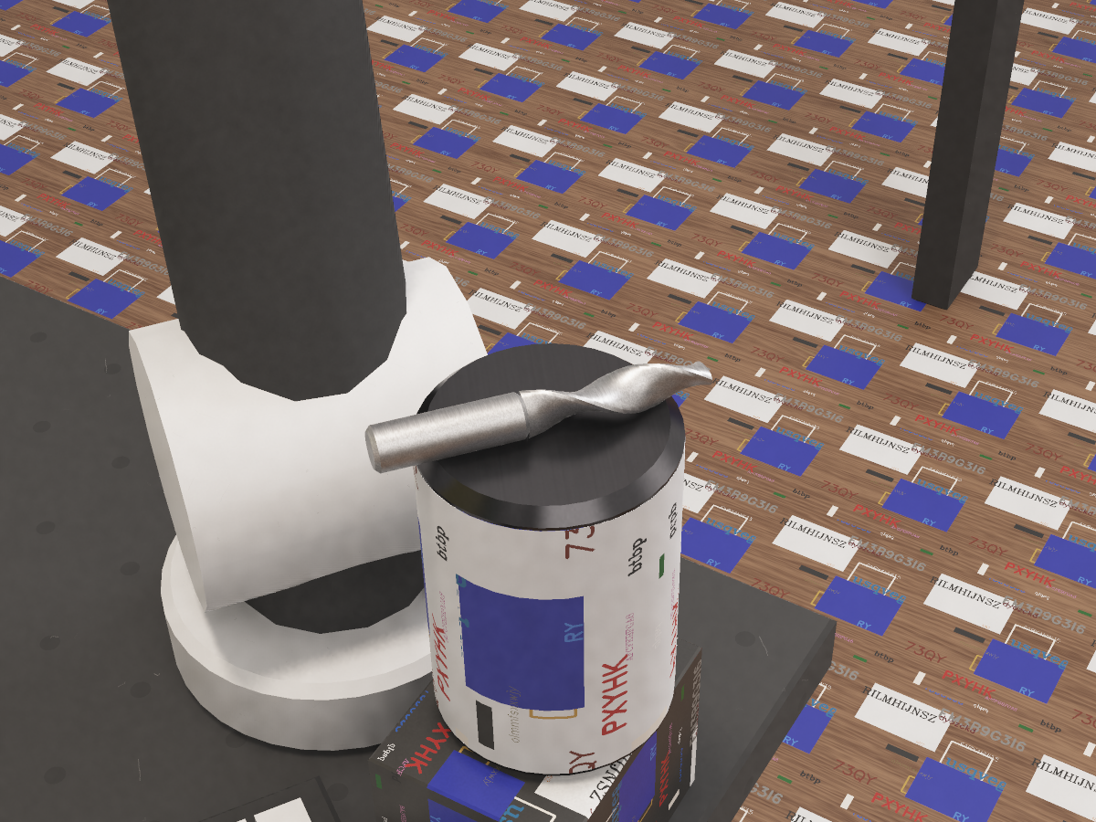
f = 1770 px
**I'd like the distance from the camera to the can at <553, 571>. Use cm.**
~46.2 cm

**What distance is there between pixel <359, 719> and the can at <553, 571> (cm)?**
~17.0 cm

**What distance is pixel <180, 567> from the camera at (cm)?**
~63.9 cm

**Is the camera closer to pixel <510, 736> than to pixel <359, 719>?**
yes

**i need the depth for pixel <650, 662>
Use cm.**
~50.5 cm

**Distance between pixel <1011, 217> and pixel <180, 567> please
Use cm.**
~164.6 cm

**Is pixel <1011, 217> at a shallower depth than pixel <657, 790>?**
no

